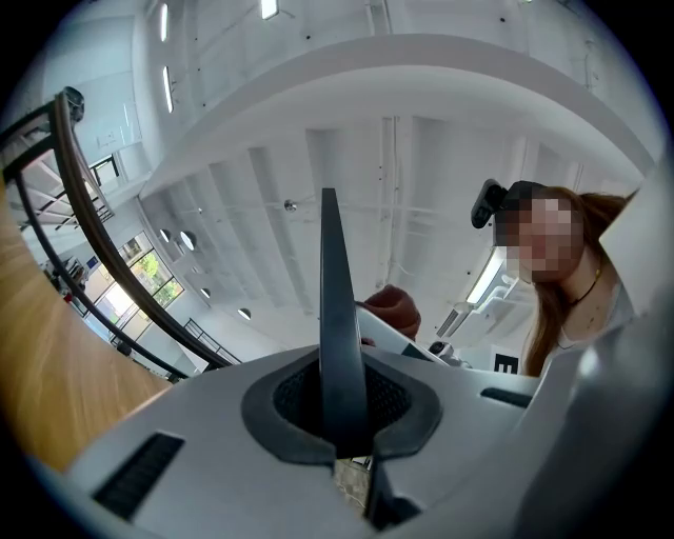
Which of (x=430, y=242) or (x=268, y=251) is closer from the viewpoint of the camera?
(x=430, y=242)

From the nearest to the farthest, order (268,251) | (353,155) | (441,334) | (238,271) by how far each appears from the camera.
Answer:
(353,155), (441,334), (268,251), (238,271)

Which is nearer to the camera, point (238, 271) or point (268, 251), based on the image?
point (268, 251)

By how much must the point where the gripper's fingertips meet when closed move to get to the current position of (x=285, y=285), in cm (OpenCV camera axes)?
(-171.4, 58.4, 522.0)

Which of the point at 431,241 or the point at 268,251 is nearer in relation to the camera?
the point at 431,241

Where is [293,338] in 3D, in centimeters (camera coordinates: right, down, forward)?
(-176.2, 296.9, 621.8)

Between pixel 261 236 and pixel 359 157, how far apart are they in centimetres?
328.3

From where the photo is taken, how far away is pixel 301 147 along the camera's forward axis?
8.016 ft

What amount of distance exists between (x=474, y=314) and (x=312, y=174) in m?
3.727

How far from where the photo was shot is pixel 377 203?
2.422 metres

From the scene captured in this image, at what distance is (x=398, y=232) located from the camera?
2.585 metres

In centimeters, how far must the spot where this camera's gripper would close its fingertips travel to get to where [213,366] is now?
127.7

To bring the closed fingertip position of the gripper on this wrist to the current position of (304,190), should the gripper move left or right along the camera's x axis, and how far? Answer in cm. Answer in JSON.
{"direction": "left", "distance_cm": 62.3}

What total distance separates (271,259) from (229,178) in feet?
8.437

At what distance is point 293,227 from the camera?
12.280 feet

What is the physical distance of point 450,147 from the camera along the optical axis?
154.1 centimetres

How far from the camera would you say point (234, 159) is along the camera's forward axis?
2.928 metres

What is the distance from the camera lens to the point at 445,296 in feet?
9.854

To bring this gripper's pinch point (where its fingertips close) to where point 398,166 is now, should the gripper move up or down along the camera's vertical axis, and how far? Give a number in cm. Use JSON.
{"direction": "up", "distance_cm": 146.2}

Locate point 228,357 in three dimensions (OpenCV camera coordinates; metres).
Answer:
(-4.437, 3.729, 5.353)

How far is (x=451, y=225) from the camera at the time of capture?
2171mm

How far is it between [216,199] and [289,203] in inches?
126.40

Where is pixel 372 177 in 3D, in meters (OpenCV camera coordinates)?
(0.578, -1.424, 2.301)

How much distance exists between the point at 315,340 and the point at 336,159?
6152 millimetres

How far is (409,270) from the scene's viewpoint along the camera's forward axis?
3.029 metres

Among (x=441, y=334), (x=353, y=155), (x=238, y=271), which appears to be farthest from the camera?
(x=238, y=271)

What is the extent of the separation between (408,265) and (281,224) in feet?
10.043
